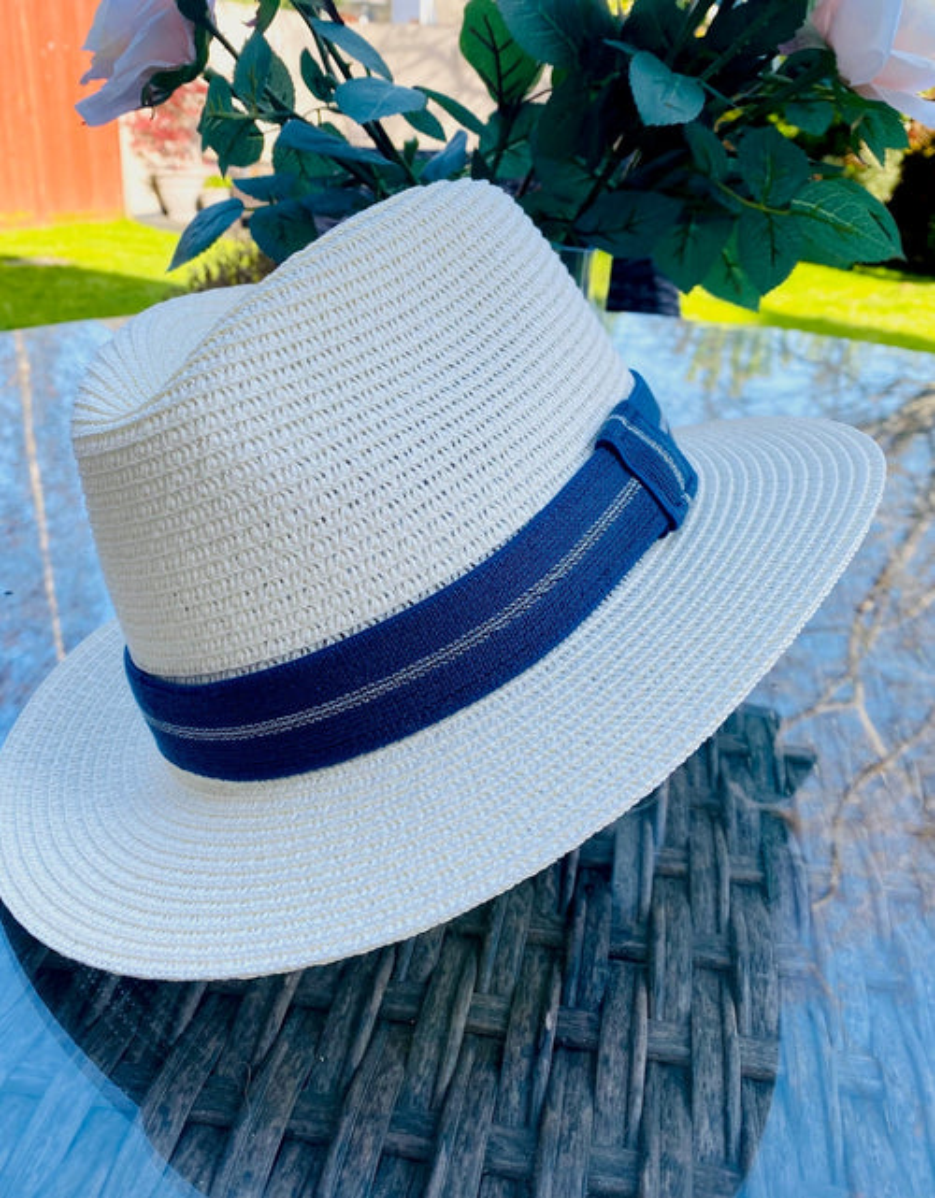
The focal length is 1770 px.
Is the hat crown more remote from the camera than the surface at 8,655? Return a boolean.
False
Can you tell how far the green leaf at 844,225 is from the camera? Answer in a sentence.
Its depth is about 67.4 centimetres.
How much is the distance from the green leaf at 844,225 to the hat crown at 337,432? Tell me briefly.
Straight line: 22.8 centimetres.
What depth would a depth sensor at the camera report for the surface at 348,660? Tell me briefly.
Looks like 57.9 centimetres.
